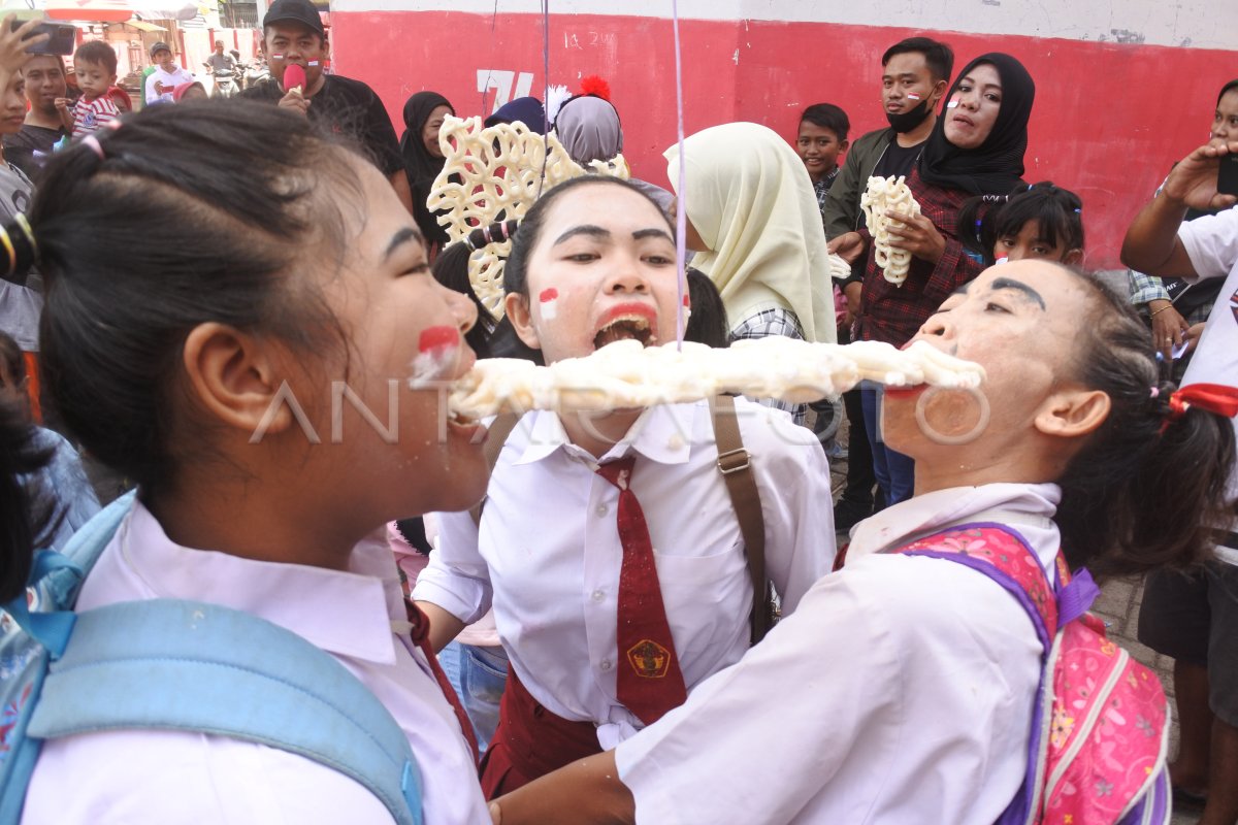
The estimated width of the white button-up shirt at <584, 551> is 0.54 metres.
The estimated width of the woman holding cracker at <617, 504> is 0.49 metres.
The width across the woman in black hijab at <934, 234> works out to 0.35 metres.
